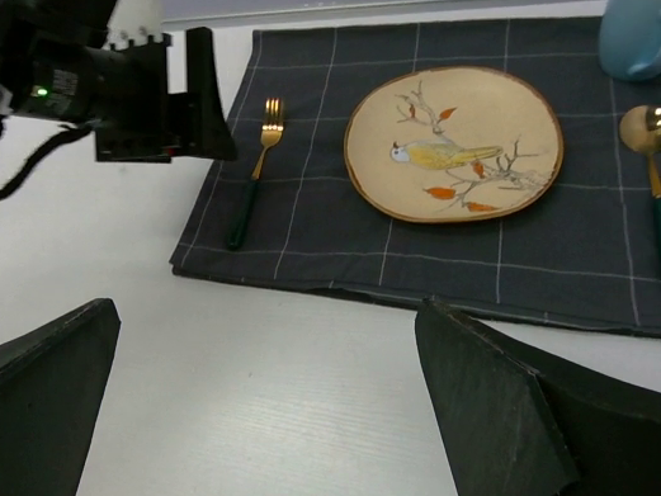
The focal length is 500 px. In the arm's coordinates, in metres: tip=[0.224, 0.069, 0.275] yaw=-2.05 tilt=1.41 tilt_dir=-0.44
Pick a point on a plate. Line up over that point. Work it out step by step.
Plate: pixel (452, 143)
Going straight down, the gripper lands at: (355, 452)
Error right in the picture ≈ 0.121 m
Error up in the picture ≈ 0.276 m
Picture right, in the arm's axes = (cos(yaw), sin(yaw)) = (cos(-2.05), sin(-2.05)) = (-0.461, -0.887)
Picture up, in the arm's axes = (-sin(yaw), cos(yaw)) = (0.887, -0.461)
Move = error right · picture right + error up · picture up = 0.121 · (-0.461, -0.887) + 0.276 · (0.887, -0.461) = (0.189, -0.235) m
Goal = tip + move = (0.224, 0.069) + (0.189, -0.235) = (0.413, -0.166) m
Length of the move = √(0.189² + (-0.235)²) = 0.302 m
Lined up to begin with (within 0.02 m)? 0.302 ≥ 0.02, so no
